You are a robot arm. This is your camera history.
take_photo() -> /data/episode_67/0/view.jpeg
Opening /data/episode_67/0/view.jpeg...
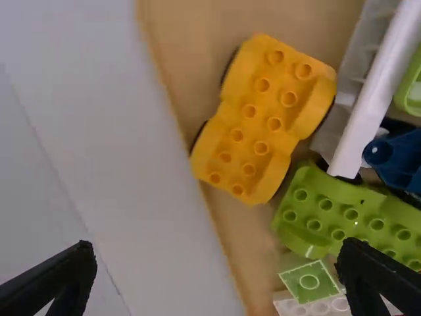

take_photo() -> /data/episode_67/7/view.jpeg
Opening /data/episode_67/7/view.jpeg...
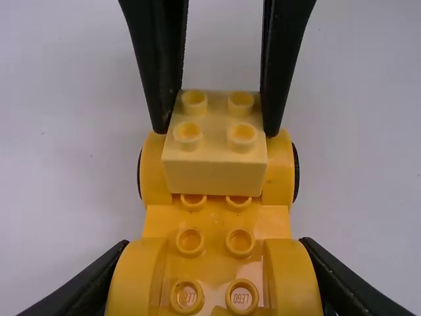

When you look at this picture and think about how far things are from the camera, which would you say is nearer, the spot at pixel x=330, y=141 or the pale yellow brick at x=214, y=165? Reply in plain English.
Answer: The pale yellow brick at x=214, y=165, it seems.
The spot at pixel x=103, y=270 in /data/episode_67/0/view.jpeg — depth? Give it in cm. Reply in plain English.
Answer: About 26.2 centimetres from the camera.
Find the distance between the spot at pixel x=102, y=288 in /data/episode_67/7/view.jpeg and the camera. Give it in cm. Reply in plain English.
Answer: Roughly 6.0 centimetres.
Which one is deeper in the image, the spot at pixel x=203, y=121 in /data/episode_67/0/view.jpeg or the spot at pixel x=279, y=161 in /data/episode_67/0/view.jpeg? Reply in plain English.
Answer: The spot at pixel x=203, y=121 in /data/episode_67/0/view.jpeg sits farther back.
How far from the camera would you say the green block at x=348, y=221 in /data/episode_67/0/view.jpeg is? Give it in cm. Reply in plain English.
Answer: Maybe 15.4 centimetres.
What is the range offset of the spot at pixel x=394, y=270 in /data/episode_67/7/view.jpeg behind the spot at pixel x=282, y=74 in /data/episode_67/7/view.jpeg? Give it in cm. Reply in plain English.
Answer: by 2.4 centimetres
